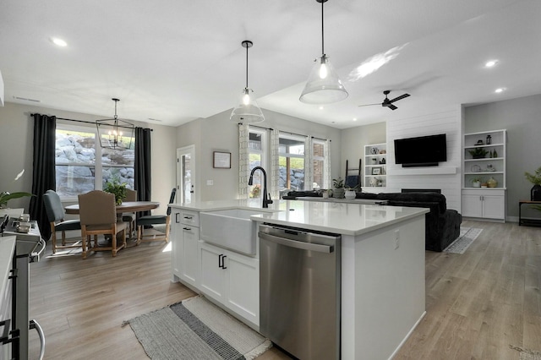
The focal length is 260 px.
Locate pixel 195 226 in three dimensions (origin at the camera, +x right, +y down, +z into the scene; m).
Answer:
(-0.72, 0.45, 2.47)

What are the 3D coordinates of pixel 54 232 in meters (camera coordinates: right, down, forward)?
(-3.40, 0.83, 4.07)

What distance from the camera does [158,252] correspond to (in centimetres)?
411

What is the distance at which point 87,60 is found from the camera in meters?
3.11

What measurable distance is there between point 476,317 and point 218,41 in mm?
3483

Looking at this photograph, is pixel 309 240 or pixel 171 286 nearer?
pixel 309 240

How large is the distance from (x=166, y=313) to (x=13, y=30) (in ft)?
9.93

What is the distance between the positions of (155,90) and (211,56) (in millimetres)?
1620

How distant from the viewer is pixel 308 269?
57.2 inches

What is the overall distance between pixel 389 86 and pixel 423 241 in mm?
4116

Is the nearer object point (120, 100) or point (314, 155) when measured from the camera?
point (120, 100)

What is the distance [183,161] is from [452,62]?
233 inches

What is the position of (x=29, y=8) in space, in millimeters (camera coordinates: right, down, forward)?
(-2041, -1447, 2186)

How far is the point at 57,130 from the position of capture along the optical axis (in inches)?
206

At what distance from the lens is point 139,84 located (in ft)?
12.8

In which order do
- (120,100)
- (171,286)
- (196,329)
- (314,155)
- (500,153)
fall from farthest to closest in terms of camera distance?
(314,155), (500,153), (120,100), (171,286), (196,329)

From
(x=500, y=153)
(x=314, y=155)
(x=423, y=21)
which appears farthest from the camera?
(x=314, y=155)

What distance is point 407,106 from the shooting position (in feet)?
22.6

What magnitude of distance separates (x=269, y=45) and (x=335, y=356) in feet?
9.21

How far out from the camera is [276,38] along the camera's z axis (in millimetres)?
2670

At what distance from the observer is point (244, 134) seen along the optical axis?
21.3 feet

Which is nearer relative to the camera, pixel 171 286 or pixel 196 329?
pixel 196 329

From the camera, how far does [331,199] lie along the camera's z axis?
4641 millimetres
